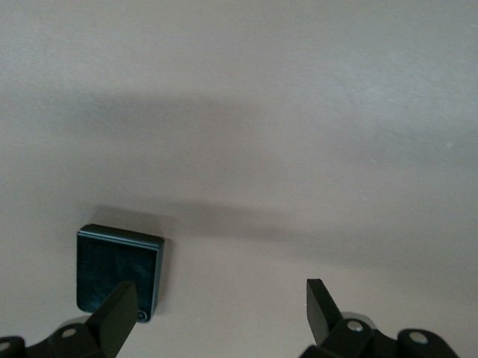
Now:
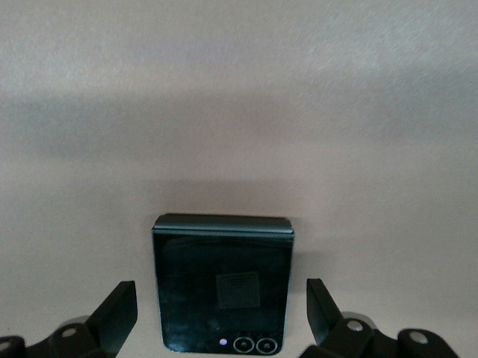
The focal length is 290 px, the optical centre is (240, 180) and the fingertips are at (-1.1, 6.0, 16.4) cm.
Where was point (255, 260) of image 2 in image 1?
[136, 260]
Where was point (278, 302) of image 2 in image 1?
[149, 288]
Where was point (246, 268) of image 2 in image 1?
[131, 265]
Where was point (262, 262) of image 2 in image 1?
[140, 262]
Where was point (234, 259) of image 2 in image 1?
[124, 257]
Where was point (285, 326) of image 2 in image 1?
[152, 304]
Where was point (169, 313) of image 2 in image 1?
[82, 286]
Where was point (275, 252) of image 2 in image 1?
[147, 257]
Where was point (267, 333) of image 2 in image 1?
[141, 307]
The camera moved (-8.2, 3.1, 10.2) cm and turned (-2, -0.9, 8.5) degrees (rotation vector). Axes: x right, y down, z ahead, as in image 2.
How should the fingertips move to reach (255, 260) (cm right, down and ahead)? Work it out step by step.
Match in image 1: (136, 260)
Lens distortion: small
Corrected for the turn = (136, 260) rotated by (2, 0.9, -8.5) degrees = (154, 263)
Shift in x = 154 - 255 = -101 px
Pixels from centre = 154 - 240 = -86 px
Depth = (focal length * move right - pixels from centre * move ahead) / shift = (290 * (-8.2) - (-86) * 10.2) / (-101) = (-2378 - (-877.2)) / (-101) = -1500.8 / (-101) = 14.9 cm
Right of the camera = (x - centre x) * depth / focal length = (255 - 240) * 14.9 / 290 = 0.8 cm
Down from the camera = (y - centre y) * depth / focal length = (260 - 180) * 14.9 / 290 = 4.1 cm
From the fingertips = (right, down, depth) - fingertips = (0.8, 4.1, 14.9) - (-1.1, 6.0, 16.4) = (1.9, -1.9, -1.5) cm
Between the fingers? no
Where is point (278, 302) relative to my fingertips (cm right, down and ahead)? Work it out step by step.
Match in image 1: (149, 288)
Lens distortion: small
Corrected for the turn = (149, 288) rotated by (2, 0.9, -8.5) degrees = (171, 288)
Shift in x = 171 - 278 = -107 px
Pixels from centre = 171 - 240 = -69 px
Depth = (focal length * move right - pixels from centre * move ahead) / shift = (290 * (-8.2) - (-69) * 10.2) / (-107) = (-2378 - (-703.8)) / (-107) = -1674.2 / (-107) = 15.6 cm
Right of the camera = (x - centre x) * depth / focal length = (278 - 240) * 15.6 / 290 = 2.0 cm
Down from the camera = (y - centre y) * depth / focal length = (302 - 180) * 15.6 / 290 = 6.6 cm
From the fingertips = (right, down, depth) - fingertips = (2.0, 6.6, 15.6) - (-1.1, 6.0, 16.4) = (3.1, 0.6, -0.8) cm
Between the fingers? maybe
